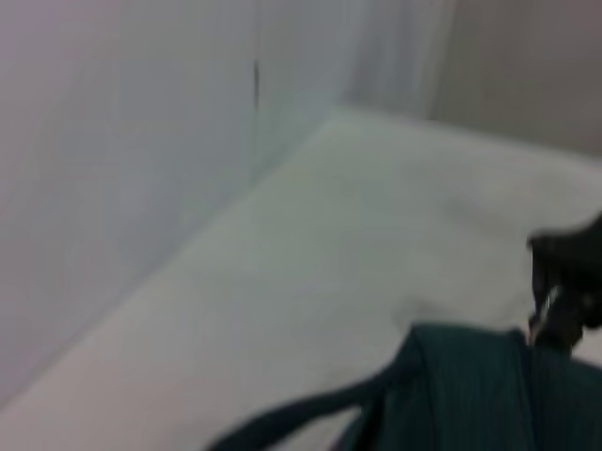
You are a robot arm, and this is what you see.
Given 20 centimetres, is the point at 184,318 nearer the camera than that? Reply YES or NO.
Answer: NO
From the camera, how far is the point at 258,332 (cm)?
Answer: about 47.9 centimetres
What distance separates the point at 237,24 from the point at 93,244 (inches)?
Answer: about 8.9 inches
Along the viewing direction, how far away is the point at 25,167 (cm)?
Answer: about 34.0 centimetres
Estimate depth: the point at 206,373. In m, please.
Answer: about 0.441 metres
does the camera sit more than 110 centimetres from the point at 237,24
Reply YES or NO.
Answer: NO
